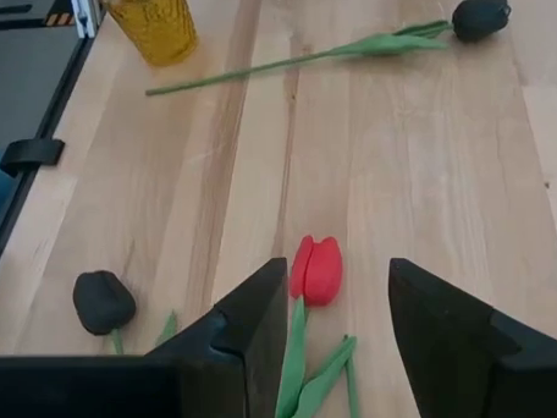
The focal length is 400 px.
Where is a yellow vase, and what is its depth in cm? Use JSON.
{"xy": [148, 9], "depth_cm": 34.2}
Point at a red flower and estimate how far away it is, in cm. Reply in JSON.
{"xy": [316, 270], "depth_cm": 24.8}
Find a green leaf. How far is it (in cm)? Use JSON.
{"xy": [292, 378], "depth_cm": 23.5}
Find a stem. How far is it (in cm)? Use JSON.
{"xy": [246, 72], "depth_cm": 37.2}
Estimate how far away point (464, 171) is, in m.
0.295
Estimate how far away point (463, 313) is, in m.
0.073
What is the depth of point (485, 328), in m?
0.067
